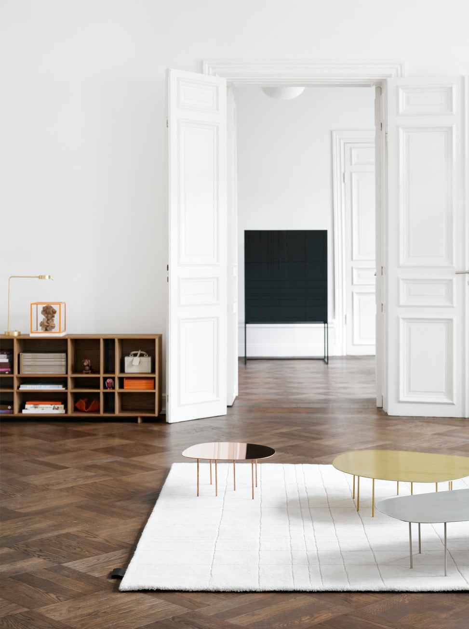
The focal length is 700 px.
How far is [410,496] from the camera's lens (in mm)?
2783

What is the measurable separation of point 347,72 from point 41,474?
12.8ft

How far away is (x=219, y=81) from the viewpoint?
217 inches

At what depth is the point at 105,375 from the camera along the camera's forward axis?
213 inches

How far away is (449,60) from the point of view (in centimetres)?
564

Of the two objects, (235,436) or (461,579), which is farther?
(235,436)

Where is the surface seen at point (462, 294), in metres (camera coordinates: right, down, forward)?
(1.80, -0.16, 5.51)

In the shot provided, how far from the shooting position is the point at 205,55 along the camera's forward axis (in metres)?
5.67

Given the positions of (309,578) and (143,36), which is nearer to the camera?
(309,578)

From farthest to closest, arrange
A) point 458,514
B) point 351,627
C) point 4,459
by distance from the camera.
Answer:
point 4,459 > point 458,514 > point 351,627

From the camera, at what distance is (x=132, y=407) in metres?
5.63

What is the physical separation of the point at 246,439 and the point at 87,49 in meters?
3.41

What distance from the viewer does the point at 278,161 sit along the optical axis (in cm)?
956

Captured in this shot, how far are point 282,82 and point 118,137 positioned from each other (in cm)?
142

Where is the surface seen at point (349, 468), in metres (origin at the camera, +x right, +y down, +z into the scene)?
(0.52, 0.70, 3.17)

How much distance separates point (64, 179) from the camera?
573cm

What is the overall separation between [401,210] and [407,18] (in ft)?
5.16

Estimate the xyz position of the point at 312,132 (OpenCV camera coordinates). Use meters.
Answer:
(1.06, -2.50, 9.55)

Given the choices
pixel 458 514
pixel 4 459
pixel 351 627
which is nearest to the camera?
pixel 351 627

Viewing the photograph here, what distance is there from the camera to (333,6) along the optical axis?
5.65 metres

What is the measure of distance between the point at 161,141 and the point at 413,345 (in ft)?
8.64

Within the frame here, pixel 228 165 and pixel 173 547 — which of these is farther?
pixel 228 165

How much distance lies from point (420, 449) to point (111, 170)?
326cm
